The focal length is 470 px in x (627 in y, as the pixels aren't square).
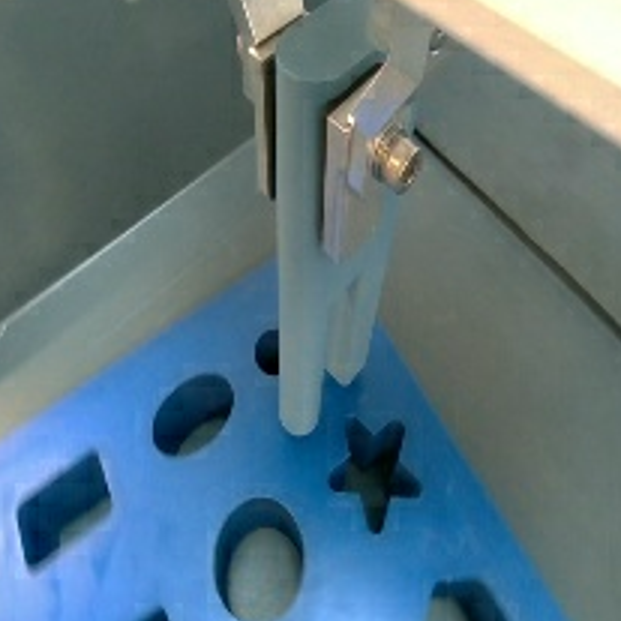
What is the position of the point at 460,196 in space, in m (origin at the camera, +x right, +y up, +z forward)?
(0.121, 0.069, 0.380)

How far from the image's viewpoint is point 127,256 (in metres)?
0.350

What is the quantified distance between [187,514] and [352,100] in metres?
0.174

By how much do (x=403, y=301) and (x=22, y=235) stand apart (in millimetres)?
267

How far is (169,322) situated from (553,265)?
0.282 m

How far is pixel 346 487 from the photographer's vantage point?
10.45 inches

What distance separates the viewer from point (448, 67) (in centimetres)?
38.2

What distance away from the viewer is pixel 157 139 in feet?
1.141

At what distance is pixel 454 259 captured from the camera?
0.355m

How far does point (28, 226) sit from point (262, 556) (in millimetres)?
226

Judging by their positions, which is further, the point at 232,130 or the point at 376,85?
the point at 232,130

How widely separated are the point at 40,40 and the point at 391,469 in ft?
0.925

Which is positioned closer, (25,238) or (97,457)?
(97,457)

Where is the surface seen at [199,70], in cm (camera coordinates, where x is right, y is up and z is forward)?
(-8.4, 13.7, 34.7)

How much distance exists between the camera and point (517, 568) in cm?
22.2

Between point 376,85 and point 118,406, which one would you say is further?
point 118,406

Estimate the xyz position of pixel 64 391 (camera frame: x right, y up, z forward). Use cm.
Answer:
(-16.3, -4.0, 30.5)

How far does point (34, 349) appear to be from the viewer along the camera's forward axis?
0.316m

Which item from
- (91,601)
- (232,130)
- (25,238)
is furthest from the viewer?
(232,130)

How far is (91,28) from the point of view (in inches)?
11.41

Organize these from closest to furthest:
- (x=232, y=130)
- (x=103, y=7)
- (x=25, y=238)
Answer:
(x=103, y=7)
(x=25, y=238)
(x=232, y=130)

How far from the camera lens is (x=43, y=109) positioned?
0.947ft

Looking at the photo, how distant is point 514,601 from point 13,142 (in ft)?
1.113
